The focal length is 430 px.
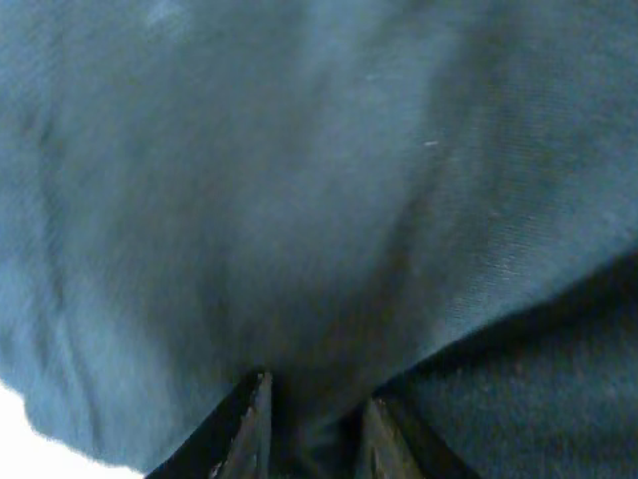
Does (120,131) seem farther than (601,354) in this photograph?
Yes

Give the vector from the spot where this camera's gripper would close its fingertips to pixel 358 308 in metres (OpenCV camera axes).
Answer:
(0.010, -0.019, 0.003)

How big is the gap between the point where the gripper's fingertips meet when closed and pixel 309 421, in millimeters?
6

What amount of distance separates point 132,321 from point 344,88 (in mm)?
83

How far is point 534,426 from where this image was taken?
0.087 metres

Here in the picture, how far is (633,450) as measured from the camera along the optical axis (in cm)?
8.3

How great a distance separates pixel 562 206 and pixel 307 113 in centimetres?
5.8

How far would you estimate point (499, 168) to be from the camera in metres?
0.091

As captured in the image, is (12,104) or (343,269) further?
(12,104)

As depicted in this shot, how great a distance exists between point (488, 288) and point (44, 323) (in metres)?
0.127

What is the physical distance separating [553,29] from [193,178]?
88 millimetres

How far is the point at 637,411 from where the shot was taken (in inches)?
3.28

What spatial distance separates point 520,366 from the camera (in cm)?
8.8

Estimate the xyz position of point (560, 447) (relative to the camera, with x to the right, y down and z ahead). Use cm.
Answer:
(4.8, 4.1, 8.6)

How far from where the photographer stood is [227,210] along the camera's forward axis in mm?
108

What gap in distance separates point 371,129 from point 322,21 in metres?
0.026

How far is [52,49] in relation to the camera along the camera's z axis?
0.385 feet

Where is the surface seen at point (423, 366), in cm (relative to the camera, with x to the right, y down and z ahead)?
(2.2, 2.7, 9.3)

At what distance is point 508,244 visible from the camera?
0.090m

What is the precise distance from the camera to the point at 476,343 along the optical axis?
0.090 meters

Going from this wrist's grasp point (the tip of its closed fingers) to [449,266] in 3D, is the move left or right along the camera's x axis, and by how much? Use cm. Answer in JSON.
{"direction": "right", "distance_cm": 2.9}

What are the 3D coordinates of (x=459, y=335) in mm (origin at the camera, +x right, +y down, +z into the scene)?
(30, 20, 91)

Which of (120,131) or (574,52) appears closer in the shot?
(574,52)
